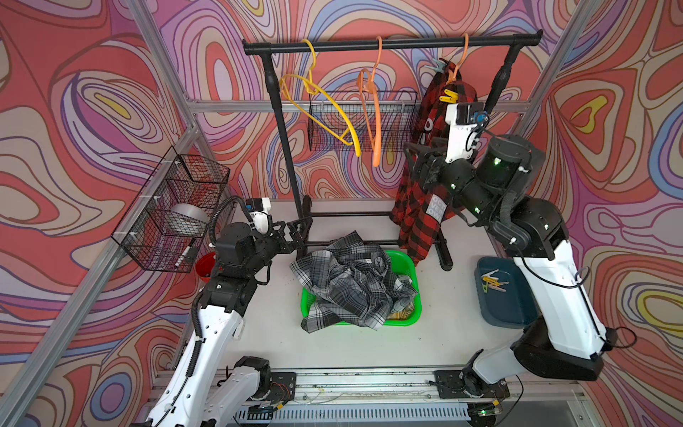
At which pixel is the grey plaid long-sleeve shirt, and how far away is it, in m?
(351, 281), 0.769 m
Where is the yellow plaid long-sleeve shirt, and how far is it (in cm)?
(398, 315), 83.8 cm
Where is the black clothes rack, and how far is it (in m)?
(264, 48), 0.578 m
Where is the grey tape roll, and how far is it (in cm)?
(185, 217), 70.1 cm
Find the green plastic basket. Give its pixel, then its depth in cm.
(403, 263), 92.2 cm
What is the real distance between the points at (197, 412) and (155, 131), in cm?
75.8
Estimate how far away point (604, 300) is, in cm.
66.5
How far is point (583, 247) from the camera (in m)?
0.725
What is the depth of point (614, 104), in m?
0.641
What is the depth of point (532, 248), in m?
0.360
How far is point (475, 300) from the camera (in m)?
0.923
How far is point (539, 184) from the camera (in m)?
0.884
